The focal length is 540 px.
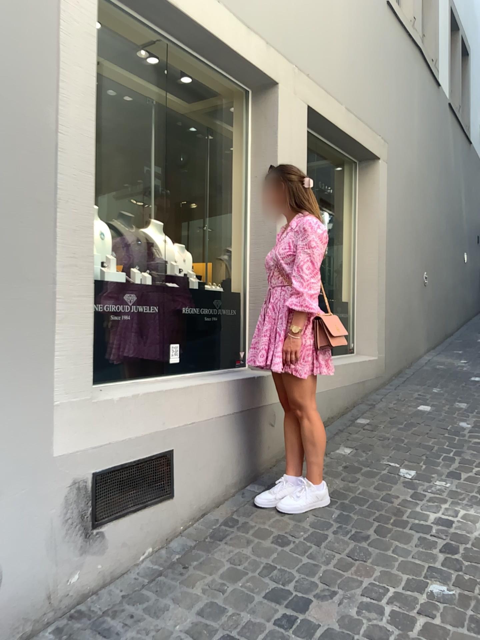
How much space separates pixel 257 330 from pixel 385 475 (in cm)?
112

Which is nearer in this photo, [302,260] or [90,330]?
[90,330]

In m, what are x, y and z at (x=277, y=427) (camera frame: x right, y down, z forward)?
(0.20, 0.60, 2.95)

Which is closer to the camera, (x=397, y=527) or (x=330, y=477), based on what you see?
(x=397, y=527)

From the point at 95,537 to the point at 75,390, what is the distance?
0.59 m

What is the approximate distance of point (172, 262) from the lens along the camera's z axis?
10.3 feet

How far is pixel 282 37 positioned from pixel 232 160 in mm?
781

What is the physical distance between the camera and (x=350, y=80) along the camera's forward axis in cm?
415

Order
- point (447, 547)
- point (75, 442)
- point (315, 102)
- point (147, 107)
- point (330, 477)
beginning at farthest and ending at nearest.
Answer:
point (147, 107) > point (315, 102) > point (330, 477) > point (447, 547) > point (75, 442)

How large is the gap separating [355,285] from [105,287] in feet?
8.82

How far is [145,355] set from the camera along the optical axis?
2.66 meters

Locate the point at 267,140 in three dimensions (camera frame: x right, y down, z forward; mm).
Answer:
(162, -1092, 3293)

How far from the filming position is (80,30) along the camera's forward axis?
6.53 ft

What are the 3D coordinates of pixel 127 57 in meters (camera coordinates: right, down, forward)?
(-0.72, -1.64, 3.39)

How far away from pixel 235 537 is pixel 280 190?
168 cm

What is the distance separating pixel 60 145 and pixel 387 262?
138 inches

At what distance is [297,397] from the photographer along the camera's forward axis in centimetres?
267

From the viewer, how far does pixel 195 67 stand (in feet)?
10.0

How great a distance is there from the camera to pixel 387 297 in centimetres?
483

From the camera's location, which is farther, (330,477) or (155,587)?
(330,477)

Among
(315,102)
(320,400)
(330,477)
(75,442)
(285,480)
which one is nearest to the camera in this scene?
(75,442)

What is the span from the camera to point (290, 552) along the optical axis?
7.57 feet

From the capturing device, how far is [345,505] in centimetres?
268
